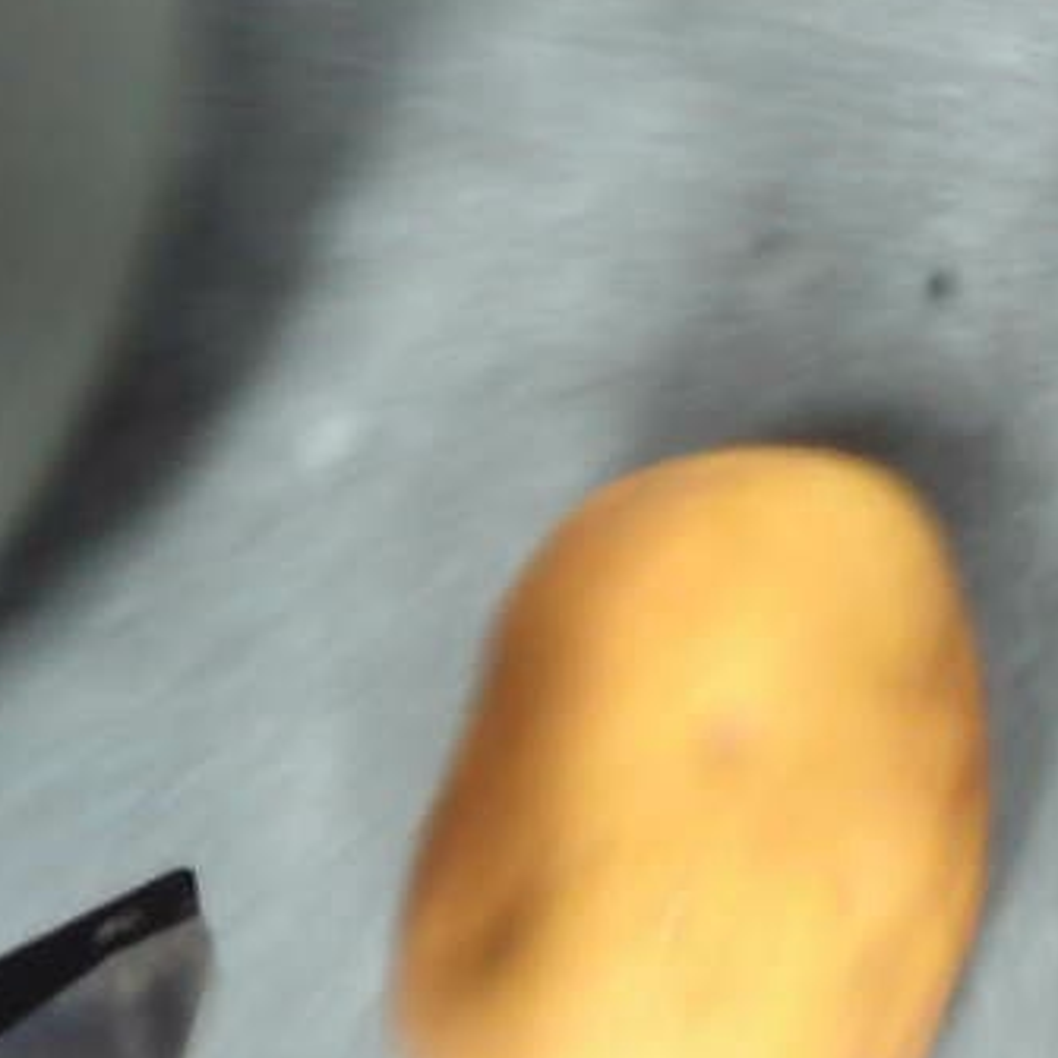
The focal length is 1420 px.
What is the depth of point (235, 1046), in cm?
19.7
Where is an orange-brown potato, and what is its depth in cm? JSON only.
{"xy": [702, 844], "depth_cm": 13.4}
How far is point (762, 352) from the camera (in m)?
0.193
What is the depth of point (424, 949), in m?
0.145
